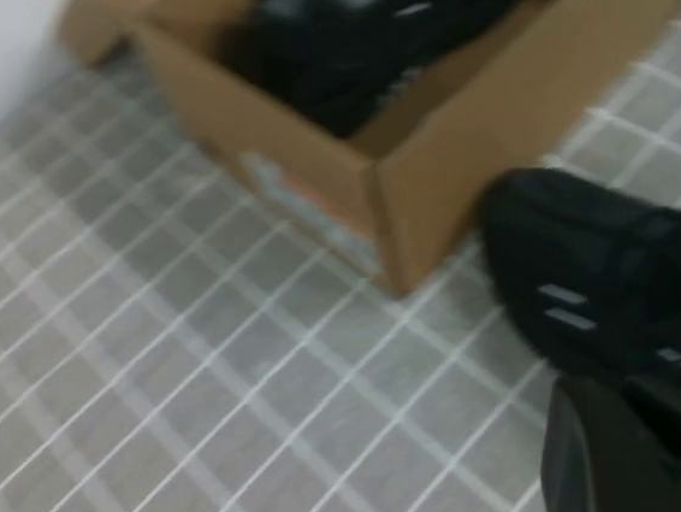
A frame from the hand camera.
How far does the point at 517,92 lie from the point of view of this shot? Write numbers in words.
forty centimetres
How far does the box at 343,158 lie from the point of view of this shot? Write numbers in words.
thirty-five centimetres
How far does the point at 101,363 lie from the point of view of this shot? Write numbers in words.
forty-seven centimetres
How far does the outer sneaker at 596,280 lie from the point of view of this shot? Write numbers in words.
thirty-seven centimetres
How far does the point at 60,177 lie from the point of view of this shot? Write numbers in words.
fifty-seven centimetres
